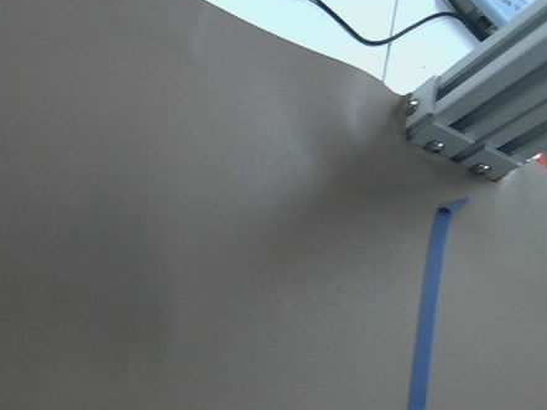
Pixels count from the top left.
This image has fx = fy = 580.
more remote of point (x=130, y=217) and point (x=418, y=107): Point (x=418, y=107).
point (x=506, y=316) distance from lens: 12 inches.
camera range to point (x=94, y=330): 9 inches.
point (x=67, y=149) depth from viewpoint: 10 inches.
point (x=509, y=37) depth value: 11 inches.
